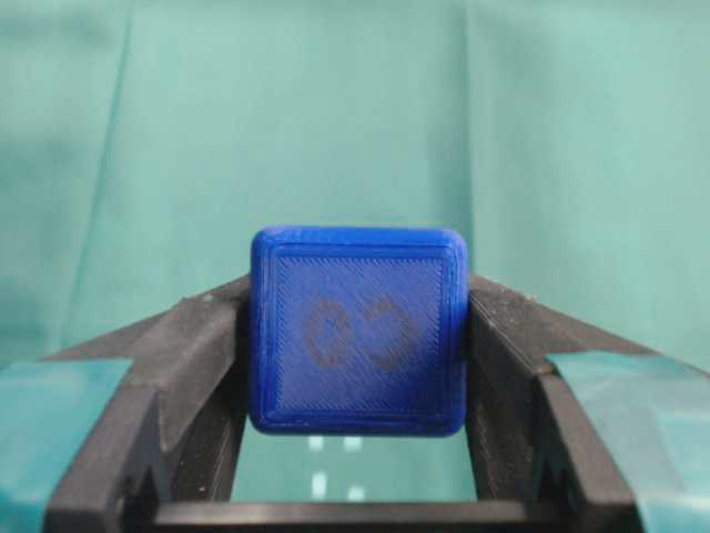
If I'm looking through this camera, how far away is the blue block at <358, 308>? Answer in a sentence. The blue block at <358, 308> is at a depth of 137 millimetres.
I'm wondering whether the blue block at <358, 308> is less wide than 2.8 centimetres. no
